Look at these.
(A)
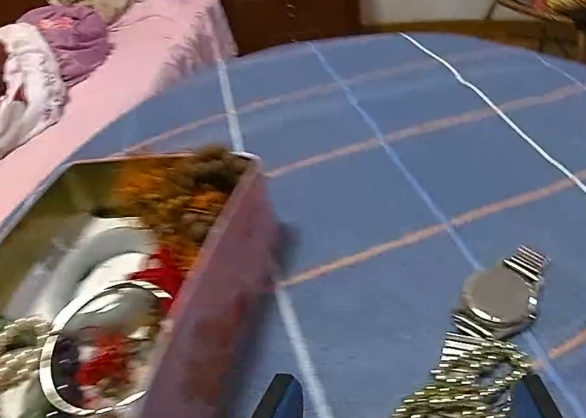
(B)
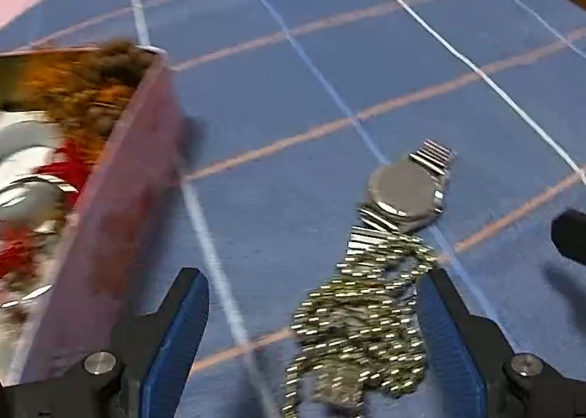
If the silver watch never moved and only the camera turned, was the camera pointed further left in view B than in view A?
No.
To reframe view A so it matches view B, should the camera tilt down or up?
Down.
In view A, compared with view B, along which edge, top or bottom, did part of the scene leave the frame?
Bottom.
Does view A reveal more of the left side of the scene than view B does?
Yes.
